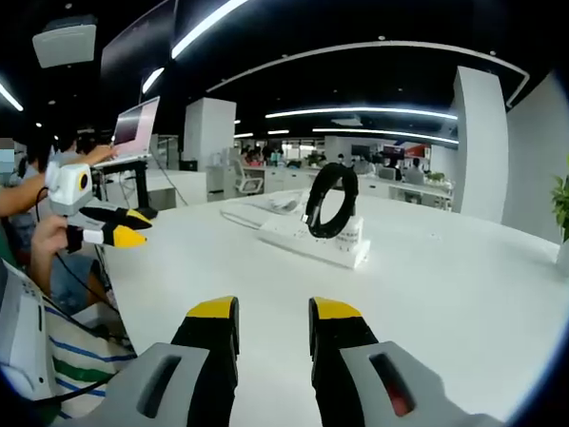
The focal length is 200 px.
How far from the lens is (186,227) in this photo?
441mm

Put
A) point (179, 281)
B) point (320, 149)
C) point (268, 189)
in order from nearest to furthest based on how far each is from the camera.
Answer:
point (179, 281)
point (268, 189)
point (320, 149)

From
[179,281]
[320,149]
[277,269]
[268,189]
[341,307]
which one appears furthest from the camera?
[320,149]

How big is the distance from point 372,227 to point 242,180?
2975 mm

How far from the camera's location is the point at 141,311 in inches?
6.46

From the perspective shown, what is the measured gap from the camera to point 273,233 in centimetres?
39.1

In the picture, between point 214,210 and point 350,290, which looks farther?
point 214,210

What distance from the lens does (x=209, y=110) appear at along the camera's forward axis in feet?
13.688

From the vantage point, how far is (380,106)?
3.831 meters

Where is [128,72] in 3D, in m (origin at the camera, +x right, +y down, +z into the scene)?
(-2.859, -2.652, 2.182)

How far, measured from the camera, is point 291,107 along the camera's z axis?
4789 millimetres

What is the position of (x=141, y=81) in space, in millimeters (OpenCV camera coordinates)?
(-2847, -2690, 2619)

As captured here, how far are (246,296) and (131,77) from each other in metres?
4.559

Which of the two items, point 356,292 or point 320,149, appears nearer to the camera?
point 356,292

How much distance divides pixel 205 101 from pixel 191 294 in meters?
5.066

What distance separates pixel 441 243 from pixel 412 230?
10.7 centimetres

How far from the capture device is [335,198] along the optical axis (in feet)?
2.950

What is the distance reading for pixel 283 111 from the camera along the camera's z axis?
16.019ft

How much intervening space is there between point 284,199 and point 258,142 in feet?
16.892

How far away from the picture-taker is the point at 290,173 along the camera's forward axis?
9.808 feet

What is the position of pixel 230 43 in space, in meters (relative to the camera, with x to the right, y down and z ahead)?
(-0.780, -2.604, 2.170)

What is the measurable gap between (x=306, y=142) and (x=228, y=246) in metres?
5.232

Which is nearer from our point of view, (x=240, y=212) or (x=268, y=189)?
(x=240, y=212)
